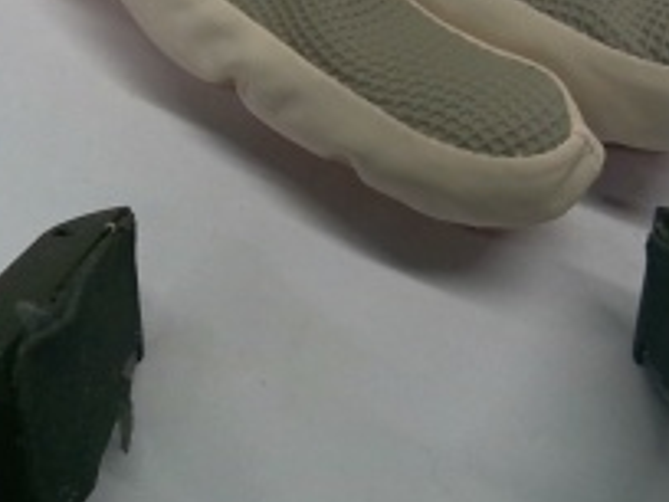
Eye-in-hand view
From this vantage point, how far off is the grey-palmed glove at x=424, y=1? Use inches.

4.7

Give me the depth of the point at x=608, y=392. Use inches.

4.7

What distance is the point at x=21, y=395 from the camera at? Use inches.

2.5

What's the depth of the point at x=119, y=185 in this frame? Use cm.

13.0

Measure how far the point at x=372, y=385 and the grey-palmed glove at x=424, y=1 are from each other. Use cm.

6.5

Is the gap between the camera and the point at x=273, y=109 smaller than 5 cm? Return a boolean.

false

